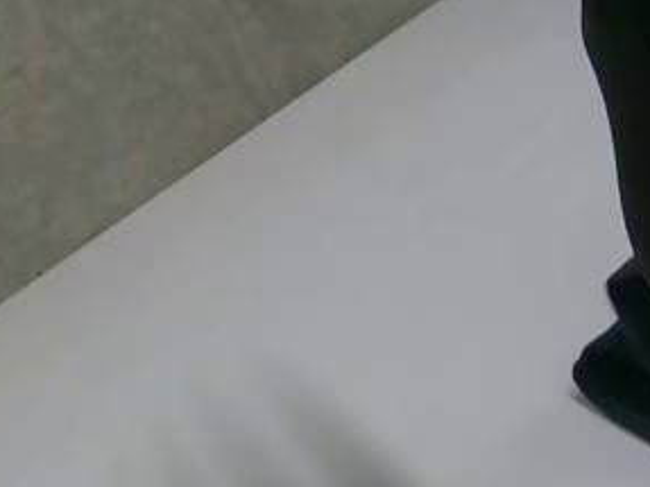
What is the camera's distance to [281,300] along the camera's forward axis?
45.3 centimetres

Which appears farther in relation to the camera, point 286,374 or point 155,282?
point 155,282

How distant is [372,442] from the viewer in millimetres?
333

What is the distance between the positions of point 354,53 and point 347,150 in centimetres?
18.1

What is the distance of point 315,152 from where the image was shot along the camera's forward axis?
606 mm

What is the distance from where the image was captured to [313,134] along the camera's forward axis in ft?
2.089

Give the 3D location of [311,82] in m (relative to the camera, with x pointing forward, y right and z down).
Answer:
(0.727, -0.012, -0.131)

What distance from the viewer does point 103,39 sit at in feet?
2.134

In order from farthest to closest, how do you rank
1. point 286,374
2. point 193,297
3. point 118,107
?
point 118,107 > point 193,297 > point 286,374

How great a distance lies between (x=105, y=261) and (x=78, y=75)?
144 millimetres

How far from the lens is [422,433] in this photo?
0.325 meters

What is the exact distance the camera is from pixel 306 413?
366 millimetres

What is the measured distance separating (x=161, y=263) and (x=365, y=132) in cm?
15.9

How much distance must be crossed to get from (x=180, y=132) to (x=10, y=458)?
32.0 centimetres

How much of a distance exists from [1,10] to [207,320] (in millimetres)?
306

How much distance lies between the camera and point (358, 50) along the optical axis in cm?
73.6

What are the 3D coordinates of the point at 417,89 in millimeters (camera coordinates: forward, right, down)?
(613, 61, -104)

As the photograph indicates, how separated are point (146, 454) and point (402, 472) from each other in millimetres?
134

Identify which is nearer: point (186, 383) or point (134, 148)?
point (186, 383)

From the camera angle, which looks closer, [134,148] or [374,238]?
[374,238]

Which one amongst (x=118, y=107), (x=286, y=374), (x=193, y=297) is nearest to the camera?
(x=286, y=374)

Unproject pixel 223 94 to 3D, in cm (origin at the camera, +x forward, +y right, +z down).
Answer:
(70.0, -8.1, -11.9)

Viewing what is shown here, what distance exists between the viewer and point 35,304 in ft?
2.047
